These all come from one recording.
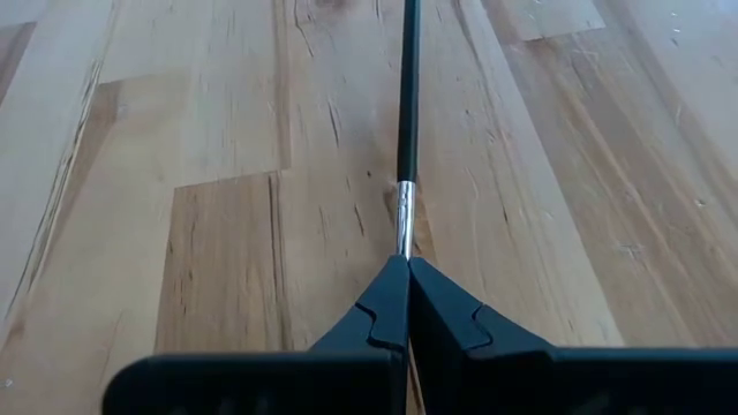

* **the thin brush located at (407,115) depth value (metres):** 0.134
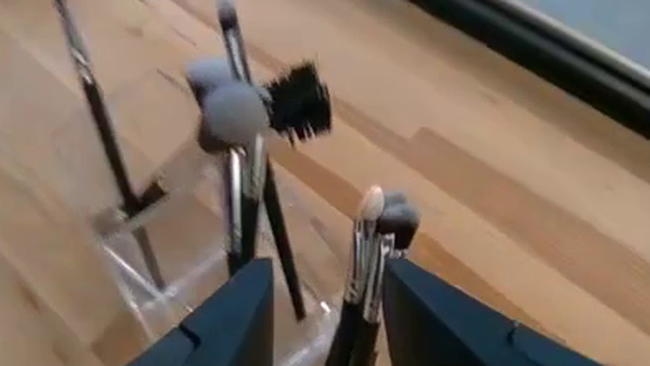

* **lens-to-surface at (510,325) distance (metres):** 0.078
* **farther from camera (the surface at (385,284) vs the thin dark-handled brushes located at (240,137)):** thin dark-handled brushes located at (240,137)
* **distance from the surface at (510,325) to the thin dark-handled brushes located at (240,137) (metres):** 0.104
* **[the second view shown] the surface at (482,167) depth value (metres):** 0.294
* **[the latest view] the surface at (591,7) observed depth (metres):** 1.474
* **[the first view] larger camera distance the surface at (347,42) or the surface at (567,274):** surface at (347,42)
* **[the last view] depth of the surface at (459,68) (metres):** 0.323
